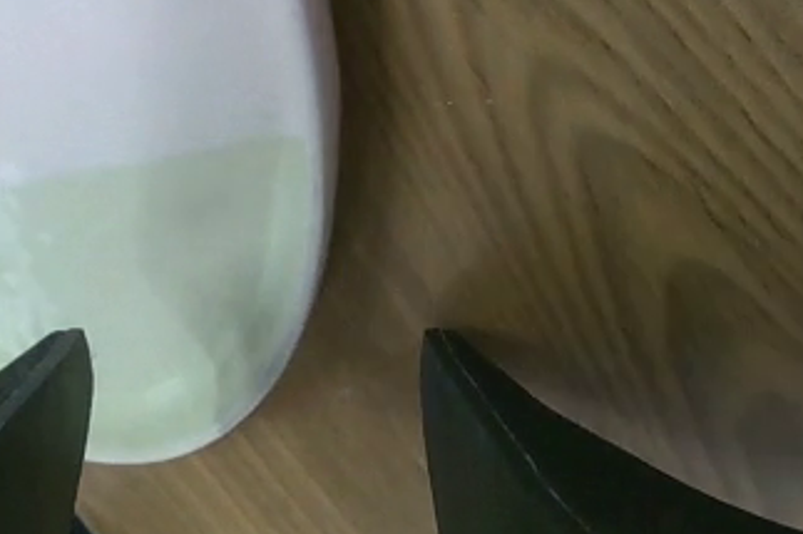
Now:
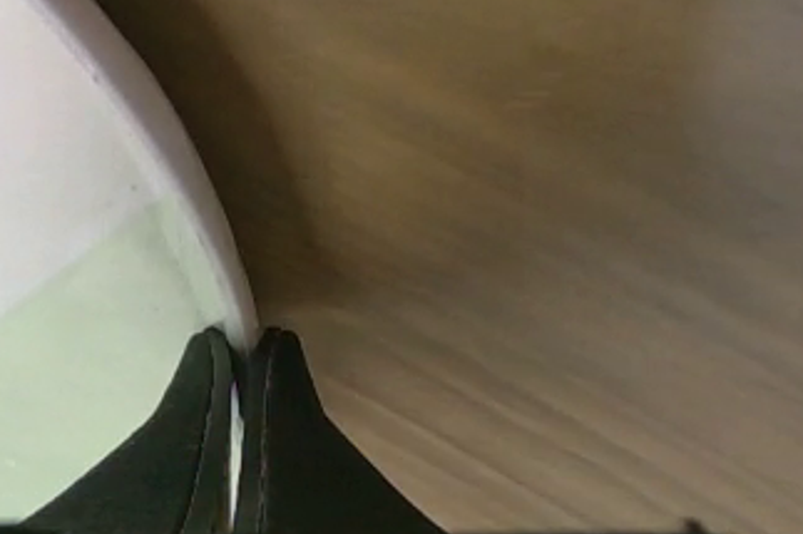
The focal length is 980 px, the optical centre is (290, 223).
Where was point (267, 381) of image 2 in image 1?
on the gripper
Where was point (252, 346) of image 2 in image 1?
on the gripper
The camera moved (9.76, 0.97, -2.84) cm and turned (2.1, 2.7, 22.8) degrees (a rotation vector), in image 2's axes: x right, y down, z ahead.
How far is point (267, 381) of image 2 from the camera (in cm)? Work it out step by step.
Same point in image 1: it moves with the camera, so can't triangulate
Depth by eye ~ 12.0 cm
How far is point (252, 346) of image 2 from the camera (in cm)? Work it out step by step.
Same point in image 1: it moves with the camera, so can't triangulate
Depth by eye ~ 13.8 cm
